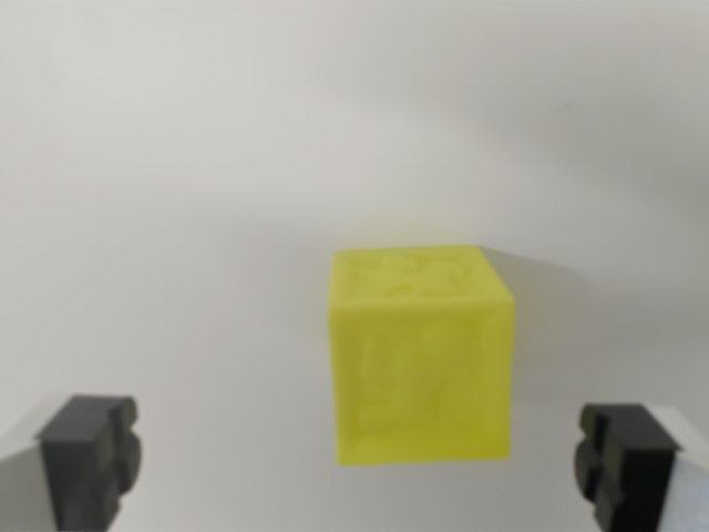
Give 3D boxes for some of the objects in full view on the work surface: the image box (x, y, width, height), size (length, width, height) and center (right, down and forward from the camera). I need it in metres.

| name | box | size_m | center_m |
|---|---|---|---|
| yellow cube | [329, 246, 185, 218] | [0.060, 0.055, 0.047] | [0.022, 0.028, 0.193] |

